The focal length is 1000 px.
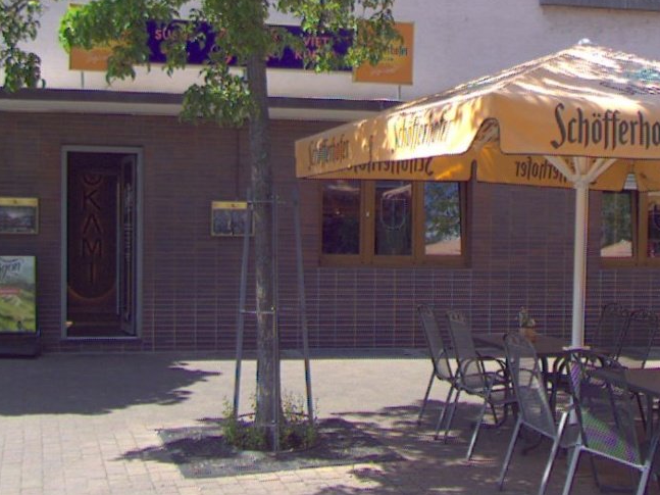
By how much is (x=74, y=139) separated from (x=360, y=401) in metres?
5.20

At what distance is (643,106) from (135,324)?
8.09m

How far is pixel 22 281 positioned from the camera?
11.2m

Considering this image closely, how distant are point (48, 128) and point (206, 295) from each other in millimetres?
2627

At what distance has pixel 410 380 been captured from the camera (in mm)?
9534

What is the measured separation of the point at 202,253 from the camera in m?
12.0

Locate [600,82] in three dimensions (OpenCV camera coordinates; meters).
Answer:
(1.42, -0.83, 5.28)

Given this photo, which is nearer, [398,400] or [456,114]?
[456,114]

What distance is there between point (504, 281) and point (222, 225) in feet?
11.9

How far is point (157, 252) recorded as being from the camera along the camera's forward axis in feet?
39.1

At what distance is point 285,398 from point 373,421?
0.84 metres

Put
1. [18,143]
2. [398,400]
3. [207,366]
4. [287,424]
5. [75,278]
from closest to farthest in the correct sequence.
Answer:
1. [287,424]
2. [398,400]
3. [207,366]
4. [18,143]
5. [75,278]

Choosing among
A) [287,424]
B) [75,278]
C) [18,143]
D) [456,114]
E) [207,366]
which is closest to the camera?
[456,114]

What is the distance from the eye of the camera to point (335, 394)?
8.74 meters

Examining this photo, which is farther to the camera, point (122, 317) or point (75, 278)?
point (75, 278)

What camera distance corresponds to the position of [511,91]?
4.71 metres

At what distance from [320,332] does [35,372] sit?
3.75 meters

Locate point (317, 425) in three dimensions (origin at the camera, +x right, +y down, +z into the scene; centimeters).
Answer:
(-9, 128, 751)

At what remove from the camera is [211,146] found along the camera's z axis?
39.4 ft

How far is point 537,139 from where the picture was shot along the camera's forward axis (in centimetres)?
479

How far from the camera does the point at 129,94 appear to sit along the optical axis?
1105 cm

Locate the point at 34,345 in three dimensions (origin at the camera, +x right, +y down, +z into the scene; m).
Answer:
(-3.37, 1.07, 11.45)

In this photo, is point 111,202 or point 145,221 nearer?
point 145,221
